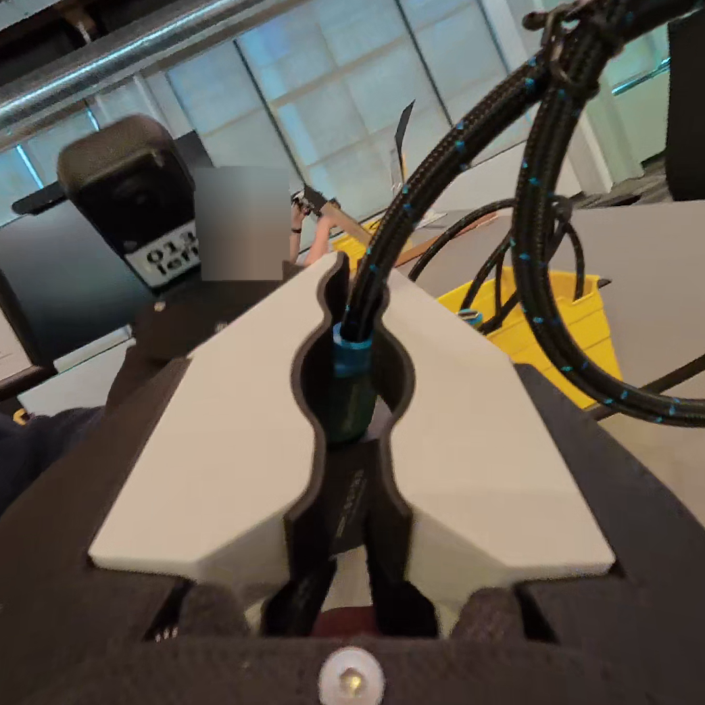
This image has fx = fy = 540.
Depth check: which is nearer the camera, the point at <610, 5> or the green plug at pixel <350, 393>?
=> point at <610, 5>
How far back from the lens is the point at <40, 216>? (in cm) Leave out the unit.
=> 361.6
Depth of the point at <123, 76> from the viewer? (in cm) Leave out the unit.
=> 421.6
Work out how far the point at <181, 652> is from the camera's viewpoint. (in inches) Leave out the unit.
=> 2.1
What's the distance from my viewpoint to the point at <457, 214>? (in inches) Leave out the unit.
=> 93.5
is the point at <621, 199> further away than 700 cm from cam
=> no
